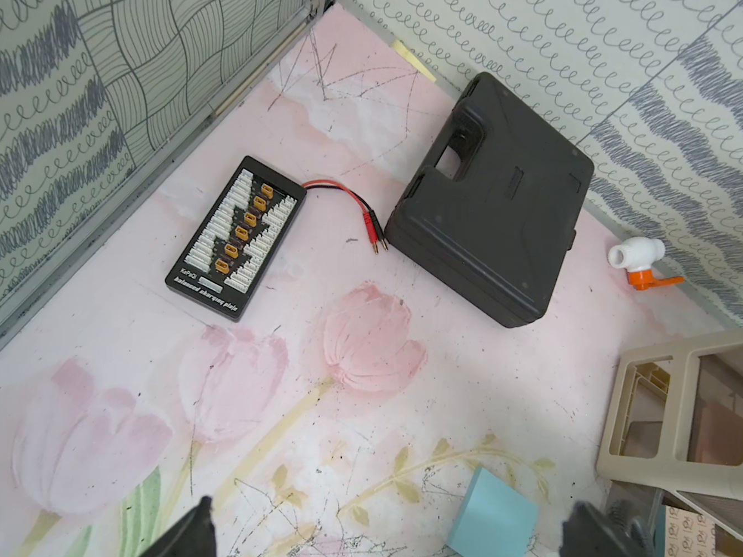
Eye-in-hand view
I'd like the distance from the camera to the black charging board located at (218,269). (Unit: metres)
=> 0.337 metres
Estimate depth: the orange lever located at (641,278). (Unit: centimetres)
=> 51.5 centimetres
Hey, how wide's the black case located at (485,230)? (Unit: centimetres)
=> 18.8 centimetres
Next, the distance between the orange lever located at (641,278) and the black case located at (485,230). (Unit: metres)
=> 0.281 metres
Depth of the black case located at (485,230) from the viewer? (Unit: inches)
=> 15.2 inches
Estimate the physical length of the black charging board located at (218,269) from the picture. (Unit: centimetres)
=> 14.1 centimetres
